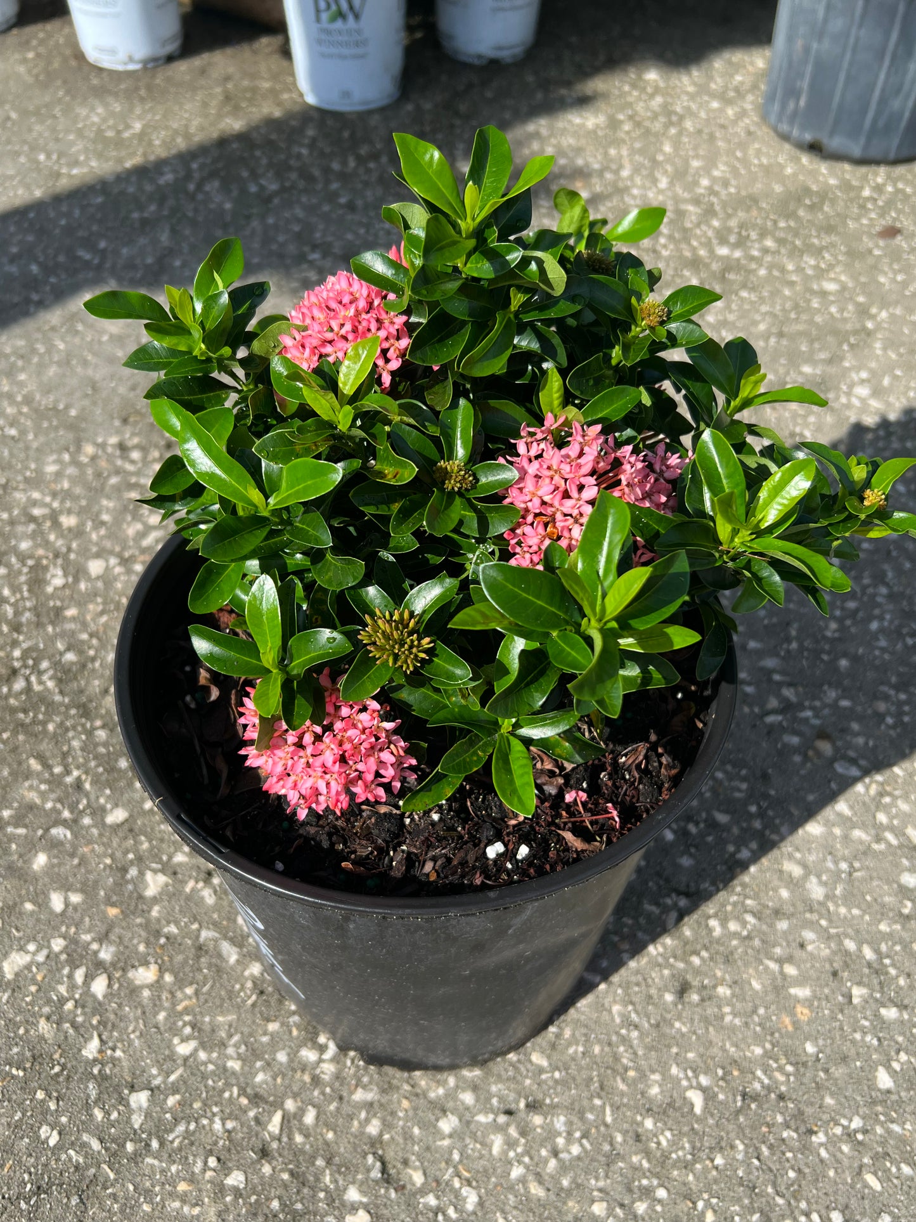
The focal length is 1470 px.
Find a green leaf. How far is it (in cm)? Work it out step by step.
Location: (602, 543)
Edge pixels: (599, 599), (610, 493)
Span in pixels = √((610 − 599)² + (599 − 493)²) = 107 px
Real span ≈ 3.7 cm
Depth = focal length × real span / span in pixels = 1470 × 3.7 / 107 = 50.8 cm
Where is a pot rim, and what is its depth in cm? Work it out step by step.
Location: (392, 902)
Edge pixels: (129, 755), (656, 834)
Span in pixels = √((656 − 129)² + (834 − 755)²) = 533 px
Real span ≈ 22.1 cm
Depth = focal length × real span / span in pixels = 1470 × 22.1 / 533 = 61.0 cm
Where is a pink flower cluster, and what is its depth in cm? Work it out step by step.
Location: (579, 485)
Edge pixels: (506, 502), (684, 458)
Span in pixels = √((684 − 506)² + (502 − 458)²) = 183 px
Real span ≈ 6.9 cm
Depth = focal length × real span / span in pixels = 1470 × 6.9 / 183 = 55.4 cm
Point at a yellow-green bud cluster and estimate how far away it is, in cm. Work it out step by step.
Location: (395, 639)
Edge pixels: (366, 621), (425, 657)
Span in pixels = √((425 − 366)² + (657 − 621)²) = 69 px
Real span ≈ 2.7 cm
Depth = focal length × real span / span in pixels = 1470 × 2.7 / 69 = 57.5 cm
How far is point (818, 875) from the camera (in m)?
0.865
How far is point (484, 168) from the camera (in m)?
0.571
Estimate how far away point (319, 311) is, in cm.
57.7
